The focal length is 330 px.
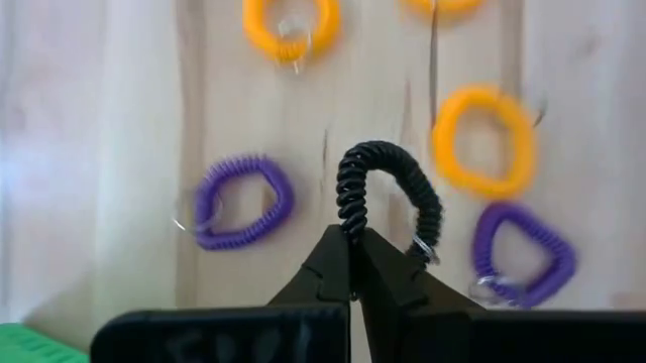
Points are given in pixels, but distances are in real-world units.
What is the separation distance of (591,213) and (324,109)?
14.6cm

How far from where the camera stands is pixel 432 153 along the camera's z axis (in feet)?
0.545

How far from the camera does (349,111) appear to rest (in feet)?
0.550

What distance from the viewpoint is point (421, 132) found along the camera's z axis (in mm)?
167

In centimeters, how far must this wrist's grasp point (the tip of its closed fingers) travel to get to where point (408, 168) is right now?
3.0

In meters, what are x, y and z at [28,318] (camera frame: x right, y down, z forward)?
(-0.155, 0.070, 0.169)

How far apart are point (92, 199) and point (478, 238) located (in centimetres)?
20.0

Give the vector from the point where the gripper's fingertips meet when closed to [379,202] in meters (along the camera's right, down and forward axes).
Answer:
(0.017, -0.010, 0.056)

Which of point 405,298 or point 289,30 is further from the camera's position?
point 289,30

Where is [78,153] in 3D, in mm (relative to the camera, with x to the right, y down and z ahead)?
(-131, -16, 171)

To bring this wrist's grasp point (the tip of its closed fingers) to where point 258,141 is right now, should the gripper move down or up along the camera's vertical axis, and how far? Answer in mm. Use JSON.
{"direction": "up", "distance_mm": 41}

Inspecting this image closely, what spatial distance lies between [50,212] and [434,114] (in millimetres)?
207

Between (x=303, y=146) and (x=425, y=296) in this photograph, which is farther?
(x=303, y=146)

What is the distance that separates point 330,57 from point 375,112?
0.121ft

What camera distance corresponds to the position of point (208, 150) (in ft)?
0.554

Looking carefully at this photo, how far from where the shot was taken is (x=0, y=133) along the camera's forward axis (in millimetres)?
172

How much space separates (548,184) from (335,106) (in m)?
0.116

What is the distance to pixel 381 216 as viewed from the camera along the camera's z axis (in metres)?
0.166

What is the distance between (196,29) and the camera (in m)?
0.171

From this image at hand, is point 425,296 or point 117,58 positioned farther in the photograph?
point 117,58

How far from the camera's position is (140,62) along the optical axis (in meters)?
0.171

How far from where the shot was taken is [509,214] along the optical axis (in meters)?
0.161

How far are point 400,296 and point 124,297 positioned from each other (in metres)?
0.163

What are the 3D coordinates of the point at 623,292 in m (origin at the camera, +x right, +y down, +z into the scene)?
(0.150, 0.055, 0.163)

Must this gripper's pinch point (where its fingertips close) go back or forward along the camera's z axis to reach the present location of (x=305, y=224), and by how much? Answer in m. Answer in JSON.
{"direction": "forward", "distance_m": 0.058}
